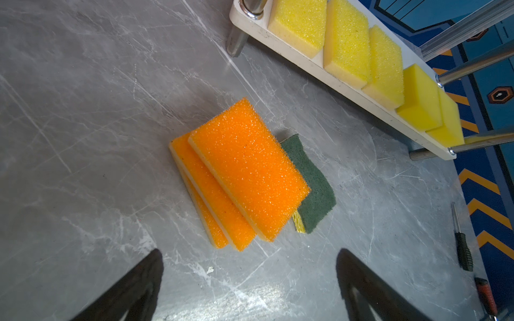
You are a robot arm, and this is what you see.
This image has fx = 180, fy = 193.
<question>What horizontal direction, left or right, takes the green-topped sponge at pixel column 318, row 203 to the orange-topped sponge at pixel column 234, row 144 in this picture?</question>
<answer>left</answer>
<question>are my fingertips right of the yellow sponge at pixel column 298, row 18? (yes/no)</question>
<answer>no</answer>
<question>Moving the green-topped sponge at pixel column 318, row 203 so it sits at the orange-topped sponge at pixel column 234, row 144: farther from the camera, or closer to the camera?</question>
<answer>closer</answer>
<question>When the yellow sponge at pixel column 298, row 18 is moved to the green-topped sponge at pixel column 318, row 203, is the motion up or down in the image?</question>
<answer>down</answer>
<question>To place the orange-topped sponge at pixel column 234, row 144 at the green-topped sponge at pixel column 318, row 203, would a person move it down or up in the picture?</question>
<answer>down</answer>
